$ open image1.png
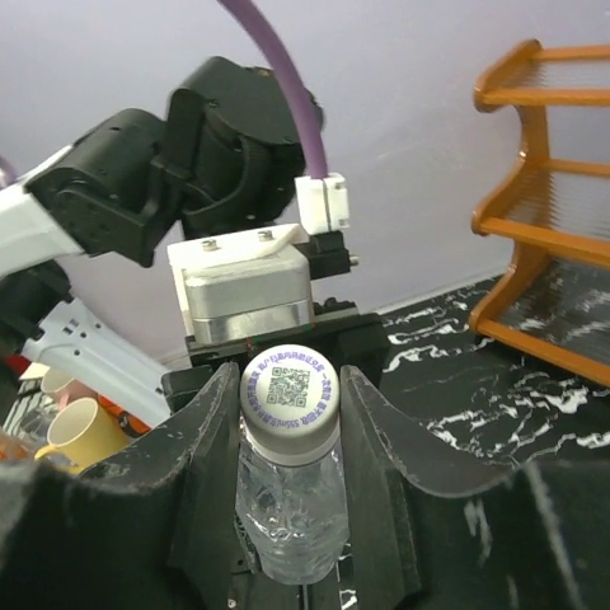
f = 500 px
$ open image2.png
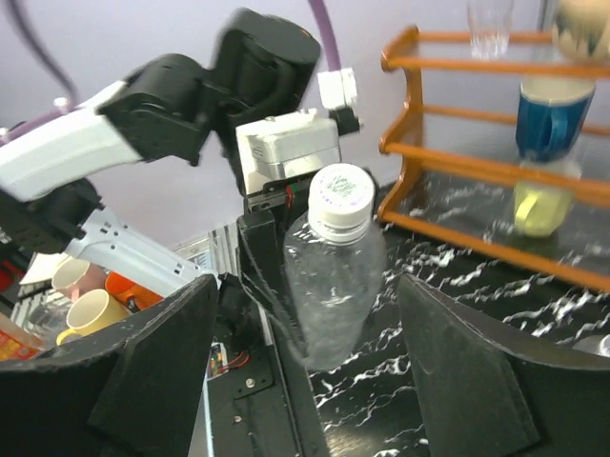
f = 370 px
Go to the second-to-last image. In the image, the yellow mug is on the left.
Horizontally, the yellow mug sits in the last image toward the left.
